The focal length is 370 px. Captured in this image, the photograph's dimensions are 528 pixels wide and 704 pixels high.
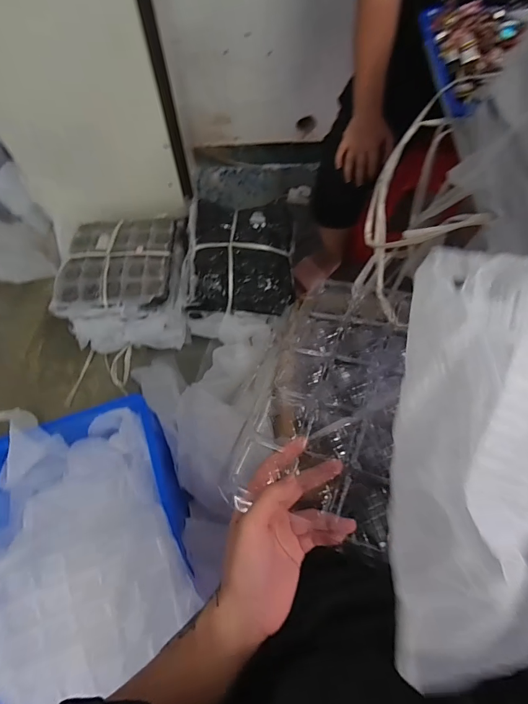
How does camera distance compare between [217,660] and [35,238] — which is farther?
[35,238]

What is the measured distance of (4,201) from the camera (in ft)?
3.77

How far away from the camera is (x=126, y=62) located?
0.85m

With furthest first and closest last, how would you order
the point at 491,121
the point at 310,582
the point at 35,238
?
the point at 35,238 > the point at 491,121 > the point at 310,582

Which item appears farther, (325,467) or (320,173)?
(320,173)

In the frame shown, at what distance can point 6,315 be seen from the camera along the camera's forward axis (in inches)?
49.91

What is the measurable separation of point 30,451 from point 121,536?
0.882ft

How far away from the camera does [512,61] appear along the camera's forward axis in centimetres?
43.2

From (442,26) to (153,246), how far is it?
2.576ft

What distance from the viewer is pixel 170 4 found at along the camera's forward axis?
94.4 cm

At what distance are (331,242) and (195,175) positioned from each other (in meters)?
0.60

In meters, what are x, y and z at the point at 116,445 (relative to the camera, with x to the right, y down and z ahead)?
(-0.321, 0.203, 0.798)

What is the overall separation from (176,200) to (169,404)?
0.62 meters

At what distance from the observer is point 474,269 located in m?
0.34

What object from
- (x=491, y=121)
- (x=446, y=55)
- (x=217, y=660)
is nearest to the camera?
(x=217, y=660)

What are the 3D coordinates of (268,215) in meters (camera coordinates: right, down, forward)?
(0.014, -0.399, 1.071)

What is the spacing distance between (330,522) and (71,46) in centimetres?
103.3

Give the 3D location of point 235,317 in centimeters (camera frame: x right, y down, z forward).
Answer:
(-8.0, -9.8, 104.3)

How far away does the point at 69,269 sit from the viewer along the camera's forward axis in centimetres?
100.1

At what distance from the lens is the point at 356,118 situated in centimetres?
79.6

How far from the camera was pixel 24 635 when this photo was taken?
0.62 m

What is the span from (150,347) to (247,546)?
3.022 feet

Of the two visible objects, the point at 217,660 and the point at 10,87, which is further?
the point at 10,87
